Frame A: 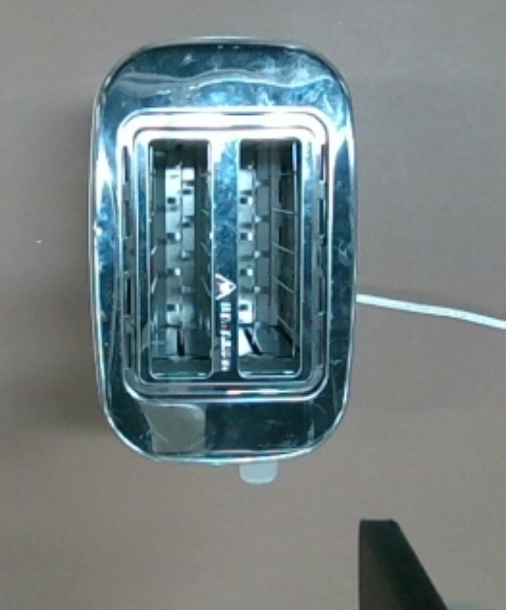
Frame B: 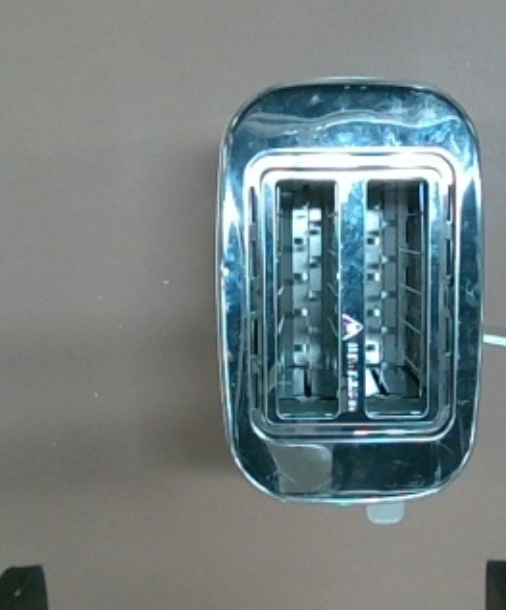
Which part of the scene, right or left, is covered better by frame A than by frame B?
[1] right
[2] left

1

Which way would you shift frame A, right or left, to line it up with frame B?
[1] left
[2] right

2

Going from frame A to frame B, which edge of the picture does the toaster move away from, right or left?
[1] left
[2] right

1

